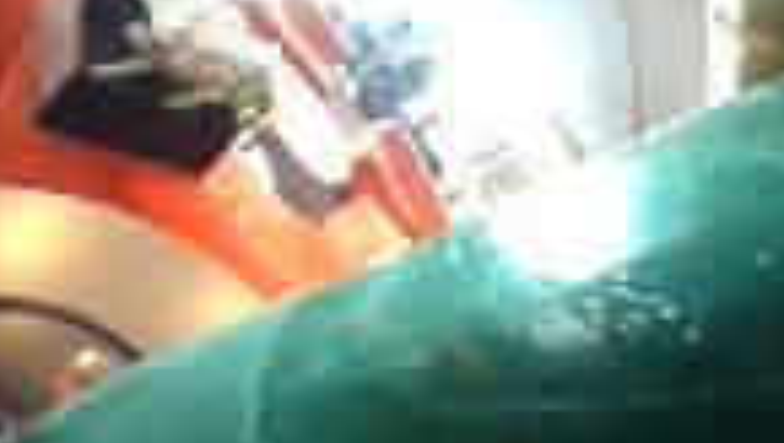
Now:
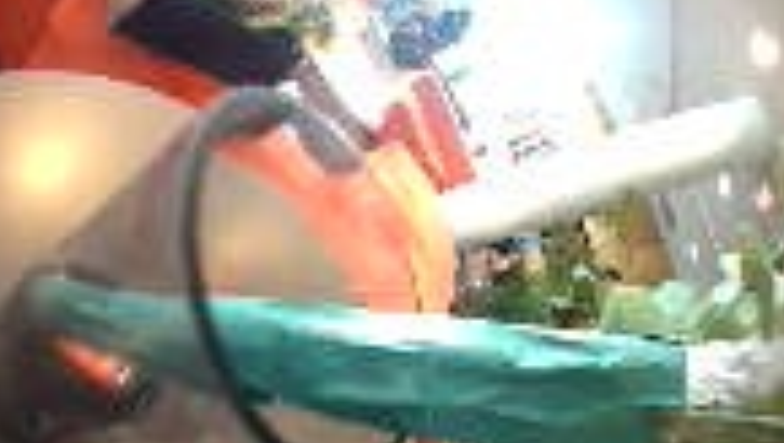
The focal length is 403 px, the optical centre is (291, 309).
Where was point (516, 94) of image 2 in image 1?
[485, 134]
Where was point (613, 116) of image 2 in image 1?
[581, 144]
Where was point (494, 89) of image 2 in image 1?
[463, 132]
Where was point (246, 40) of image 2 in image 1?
[169, 121]
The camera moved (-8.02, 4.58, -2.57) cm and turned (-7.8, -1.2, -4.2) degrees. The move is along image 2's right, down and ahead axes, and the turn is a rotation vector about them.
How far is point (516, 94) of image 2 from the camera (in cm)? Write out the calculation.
Match in image 1: (485, 134)
Lens distortion: too large to triangulate
Depth ≈ 437.3 cm
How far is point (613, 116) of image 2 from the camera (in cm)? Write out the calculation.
Match in image 1: (581, 144)
Lens distortion: too large to triangulate
Depth ≈ 386.0 cm
